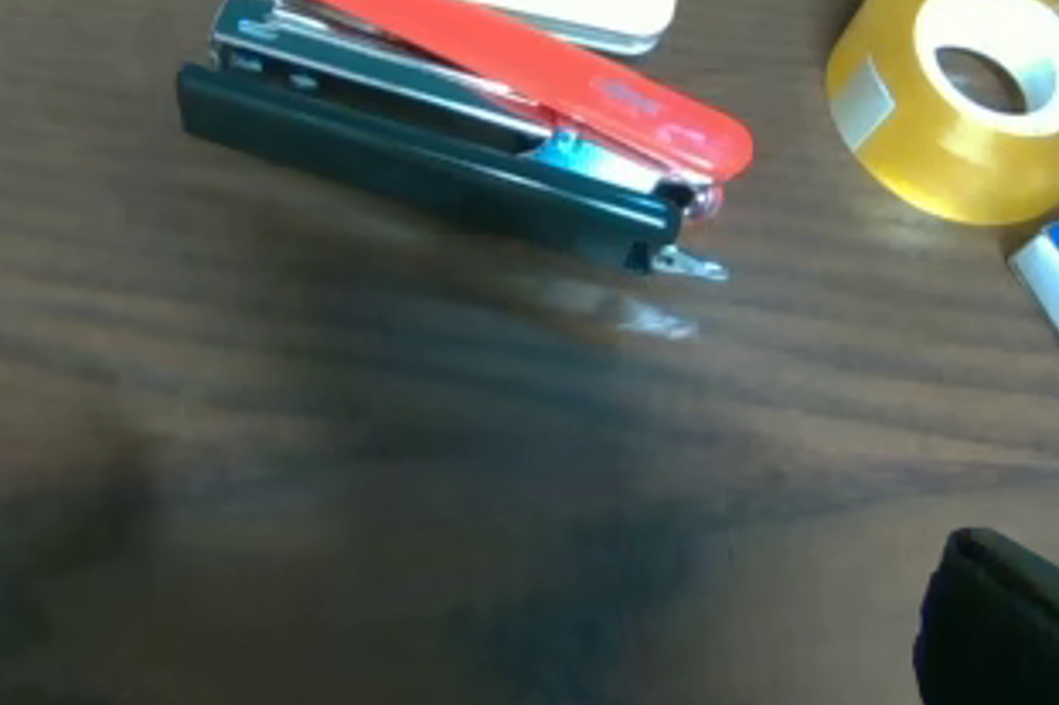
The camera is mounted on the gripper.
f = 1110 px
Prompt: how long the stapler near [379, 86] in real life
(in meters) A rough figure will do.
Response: 0.10 meters

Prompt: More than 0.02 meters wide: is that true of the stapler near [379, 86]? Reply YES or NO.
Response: YES

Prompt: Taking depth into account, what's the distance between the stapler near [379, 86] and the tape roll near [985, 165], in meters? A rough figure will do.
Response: 0.11 meters

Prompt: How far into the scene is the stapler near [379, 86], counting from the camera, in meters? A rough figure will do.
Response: 0.20 meters

